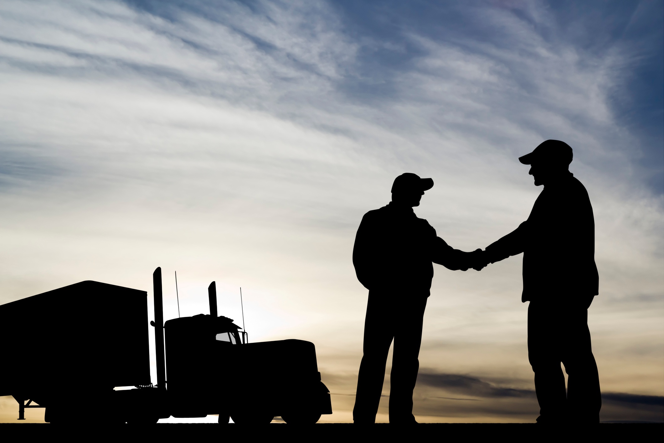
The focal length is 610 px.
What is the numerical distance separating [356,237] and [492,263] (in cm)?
230

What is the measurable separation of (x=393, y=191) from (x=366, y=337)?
1.64m

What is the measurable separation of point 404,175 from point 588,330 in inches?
97.4

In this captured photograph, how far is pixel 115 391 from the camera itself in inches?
555

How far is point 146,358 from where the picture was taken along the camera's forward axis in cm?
1495

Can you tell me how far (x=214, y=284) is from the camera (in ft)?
49.2

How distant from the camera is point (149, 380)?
14609 mm

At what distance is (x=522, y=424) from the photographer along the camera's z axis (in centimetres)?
597

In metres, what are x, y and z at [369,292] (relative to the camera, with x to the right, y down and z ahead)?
(0.41, 0.77, 6.70)

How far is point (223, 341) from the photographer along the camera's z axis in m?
13.1

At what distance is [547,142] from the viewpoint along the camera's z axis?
636cm

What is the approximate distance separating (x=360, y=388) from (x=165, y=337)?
8.23 metres

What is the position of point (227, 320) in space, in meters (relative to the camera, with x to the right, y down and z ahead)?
(-2.30, 2.16, 13.43)

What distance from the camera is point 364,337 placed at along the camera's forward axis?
650 centimetres

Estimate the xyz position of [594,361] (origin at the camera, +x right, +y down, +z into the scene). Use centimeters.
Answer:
(254, 135, 591)

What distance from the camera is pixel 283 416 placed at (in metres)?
12.9

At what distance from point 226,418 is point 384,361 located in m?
7.47
